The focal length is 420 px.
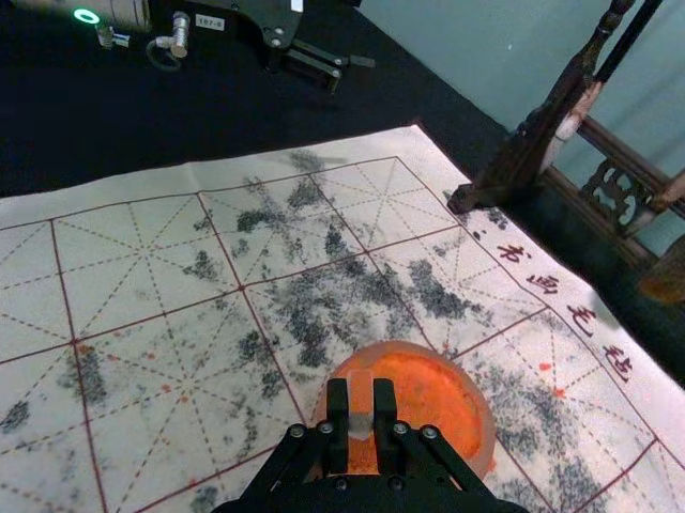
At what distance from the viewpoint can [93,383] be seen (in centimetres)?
22.4

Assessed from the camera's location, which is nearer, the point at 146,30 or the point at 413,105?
the point at 146,30

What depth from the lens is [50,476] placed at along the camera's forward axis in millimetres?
194

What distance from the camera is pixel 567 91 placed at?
30.4 centimetres

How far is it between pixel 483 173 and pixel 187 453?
29.7 cm

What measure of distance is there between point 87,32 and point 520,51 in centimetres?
48.0

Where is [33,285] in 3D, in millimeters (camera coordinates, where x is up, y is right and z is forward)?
(-18, -186, 254)

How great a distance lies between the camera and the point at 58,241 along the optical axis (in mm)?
278

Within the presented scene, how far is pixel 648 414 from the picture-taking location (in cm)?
27.2

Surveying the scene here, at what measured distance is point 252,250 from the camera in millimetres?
304

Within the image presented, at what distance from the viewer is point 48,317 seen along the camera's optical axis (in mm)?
243

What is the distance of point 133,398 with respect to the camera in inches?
8.76

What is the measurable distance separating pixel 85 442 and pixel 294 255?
16.7cm

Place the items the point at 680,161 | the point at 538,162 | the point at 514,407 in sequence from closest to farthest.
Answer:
the point at 514,407, the point at 538,162, the point at 680,161

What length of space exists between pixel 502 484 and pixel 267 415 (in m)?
0.134

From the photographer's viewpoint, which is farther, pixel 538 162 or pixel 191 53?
pixel 191 53

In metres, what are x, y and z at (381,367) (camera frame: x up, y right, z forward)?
(-0.064, 0.024, 0.244)
